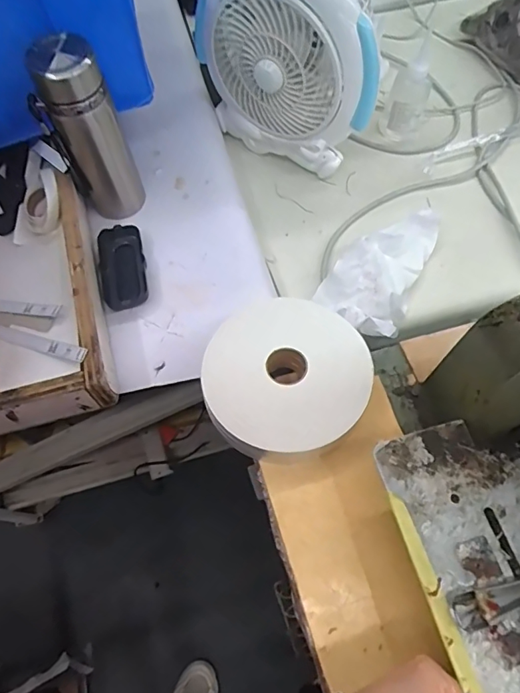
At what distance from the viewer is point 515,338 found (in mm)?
362

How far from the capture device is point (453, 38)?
86.6cm

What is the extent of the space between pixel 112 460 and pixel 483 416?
842 mm

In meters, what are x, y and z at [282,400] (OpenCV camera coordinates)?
(0.022, 0.051, 0.461)

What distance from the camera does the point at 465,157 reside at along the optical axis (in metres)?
0.74

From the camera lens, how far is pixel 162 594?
117.4 cm

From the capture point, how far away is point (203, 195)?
2.093ft

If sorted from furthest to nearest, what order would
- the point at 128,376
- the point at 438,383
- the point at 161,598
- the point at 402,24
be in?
the point at 161,598 > the point at 402,24 > the point at 128,376 > the point at 438,383

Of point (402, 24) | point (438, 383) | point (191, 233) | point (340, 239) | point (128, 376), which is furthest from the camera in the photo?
point (402, 24)

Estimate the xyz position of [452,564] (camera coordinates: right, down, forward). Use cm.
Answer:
(14.3, 16.2, 35.9)

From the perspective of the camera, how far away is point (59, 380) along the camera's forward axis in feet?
1.47

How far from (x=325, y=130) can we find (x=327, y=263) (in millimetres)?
171

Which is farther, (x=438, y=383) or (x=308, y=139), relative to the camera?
(x=308, y=139)

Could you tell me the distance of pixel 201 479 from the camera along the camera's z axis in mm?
1277

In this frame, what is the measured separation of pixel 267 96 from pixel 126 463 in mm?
763

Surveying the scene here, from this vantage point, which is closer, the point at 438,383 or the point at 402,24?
the point at 438,383

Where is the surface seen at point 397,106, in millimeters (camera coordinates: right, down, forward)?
(204, -356, 716)

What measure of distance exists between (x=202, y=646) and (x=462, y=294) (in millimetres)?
1008

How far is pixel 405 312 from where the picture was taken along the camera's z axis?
62.9cm

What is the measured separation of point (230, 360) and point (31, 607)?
3.510 ft

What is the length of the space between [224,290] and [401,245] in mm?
259

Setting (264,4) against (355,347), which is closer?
(355,347)

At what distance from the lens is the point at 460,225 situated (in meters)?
0.69
